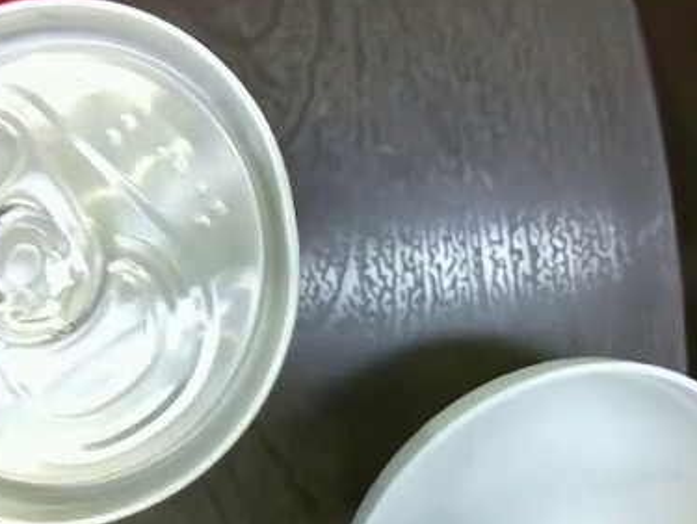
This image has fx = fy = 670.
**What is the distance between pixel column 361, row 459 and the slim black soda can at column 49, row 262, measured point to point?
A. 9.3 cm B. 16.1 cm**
A. 9.3 cm

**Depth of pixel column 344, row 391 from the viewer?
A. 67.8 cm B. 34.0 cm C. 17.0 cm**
C. 17.0 cm

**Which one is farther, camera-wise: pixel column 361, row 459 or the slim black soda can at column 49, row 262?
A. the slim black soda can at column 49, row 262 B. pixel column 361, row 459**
B. pixel column 361, row 459

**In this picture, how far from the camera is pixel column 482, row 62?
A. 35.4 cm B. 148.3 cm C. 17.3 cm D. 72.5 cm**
C. 17.3 cm

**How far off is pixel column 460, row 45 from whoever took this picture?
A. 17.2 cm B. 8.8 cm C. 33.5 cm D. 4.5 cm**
A. 17.2 cm

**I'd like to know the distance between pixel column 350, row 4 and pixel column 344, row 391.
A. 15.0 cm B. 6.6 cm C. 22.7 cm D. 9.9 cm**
D. 9.9 cm

